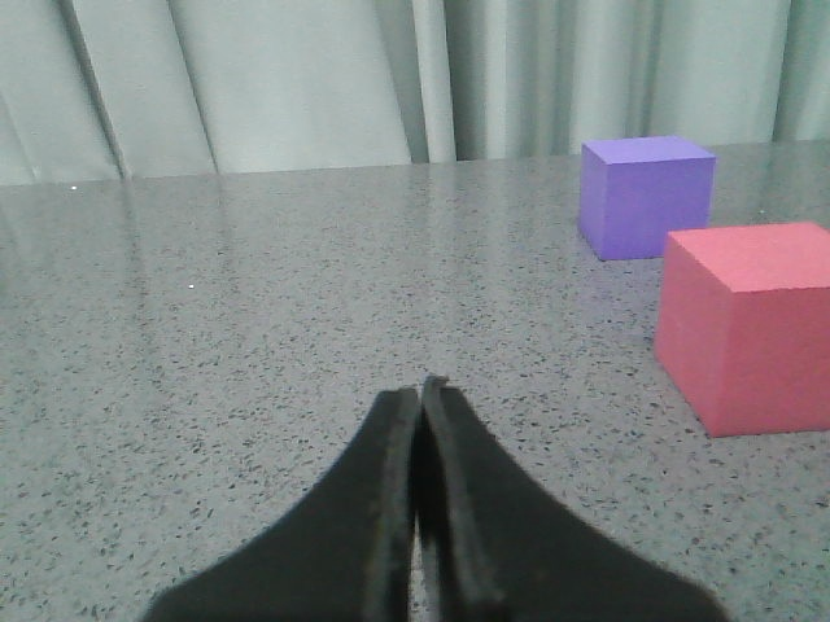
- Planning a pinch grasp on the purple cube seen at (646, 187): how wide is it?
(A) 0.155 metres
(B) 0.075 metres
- B
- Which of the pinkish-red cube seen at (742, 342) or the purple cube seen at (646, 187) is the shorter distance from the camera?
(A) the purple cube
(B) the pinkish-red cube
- B
